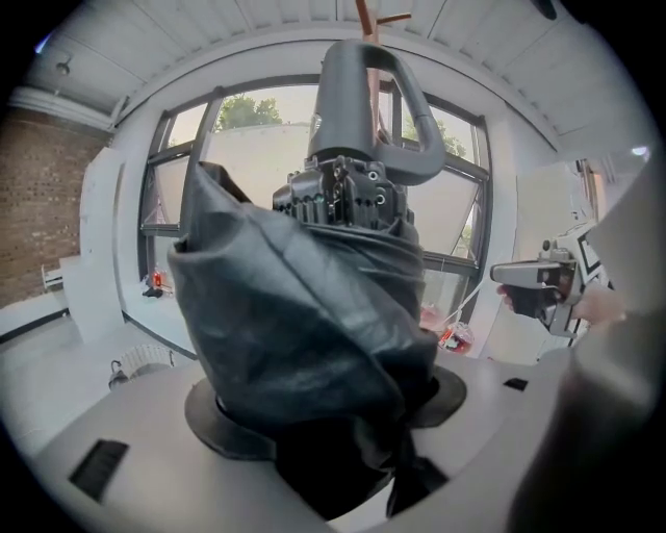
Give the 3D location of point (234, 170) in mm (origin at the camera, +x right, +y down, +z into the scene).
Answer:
(-807, -810, 1070)

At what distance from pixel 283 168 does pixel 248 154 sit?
1.207 feet

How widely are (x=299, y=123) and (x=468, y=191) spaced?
156.9 cm

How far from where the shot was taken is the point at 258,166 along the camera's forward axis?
1058mm

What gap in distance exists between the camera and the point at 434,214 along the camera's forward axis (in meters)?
1.150

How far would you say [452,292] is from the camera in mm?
1325

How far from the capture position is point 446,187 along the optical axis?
1.070 metres

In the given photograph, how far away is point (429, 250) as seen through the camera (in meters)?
1.252

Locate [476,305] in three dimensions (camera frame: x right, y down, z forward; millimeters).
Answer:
(1280, 343, 1077)

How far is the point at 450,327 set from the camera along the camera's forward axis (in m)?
1.025

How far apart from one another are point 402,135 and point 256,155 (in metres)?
1.145

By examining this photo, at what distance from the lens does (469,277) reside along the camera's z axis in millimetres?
1156

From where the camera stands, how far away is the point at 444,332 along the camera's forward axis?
104.8cm

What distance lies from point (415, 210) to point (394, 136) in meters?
0.585
